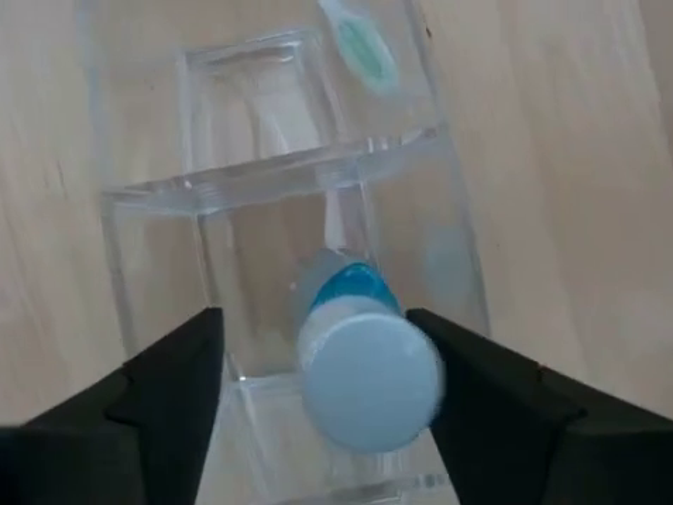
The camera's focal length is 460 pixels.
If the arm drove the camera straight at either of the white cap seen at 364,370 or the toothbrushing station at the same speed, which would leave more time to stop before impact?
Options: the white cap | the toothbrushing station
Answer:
the toothbrushing station
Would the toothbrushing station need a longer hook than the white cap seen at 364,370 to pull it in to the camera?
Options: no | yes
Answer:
yes
